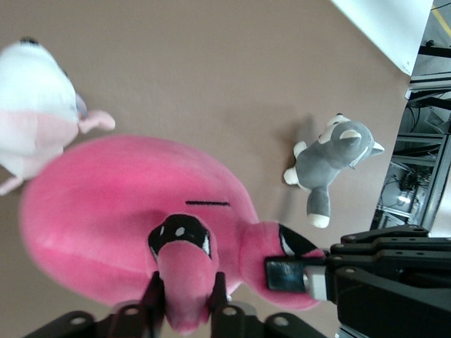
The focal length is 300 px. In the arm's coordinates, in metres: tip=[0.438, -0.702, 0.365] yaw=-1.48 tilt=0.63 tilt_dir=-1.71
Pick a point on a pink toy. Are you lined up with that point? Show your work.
Pink toy: pixel (125, 208)
Going straight down, the gripper lands at: (61, 188)
Gap right in the picture ~ -0.013 m, ignoring height (the point only appears right of the landing spot because of the viewpoint)
Gap up in the picture ~ 0.043 m, ignoring height (the point only appears below the landing spot because of the viewpoint)
Picture right, in the arm's axes = (cos(yaw), sin(yaw)) = (cos(-1.48), sin(-1.48)) = (0.091, -0.996)
Picture up, in the arm's axes = (-sin(yaw), cos(yaw)) = (0.996, 0.091)
Move = gap right * picture right + gap up * picture up = -0.013 * (0.091, -0.996) + 0.043 * (0.996, 0.091) = (0.042, 0.017) m
New position = tip + move = (0.438, -0.702) + (0.042, 0.017) = (0.480, -0.685) m
Distance to move = sqrt(0.042**2 + 0.017**2) = 0.045 m
Lined up (within 0.02 m)? 0.045 >= 0.02, so no
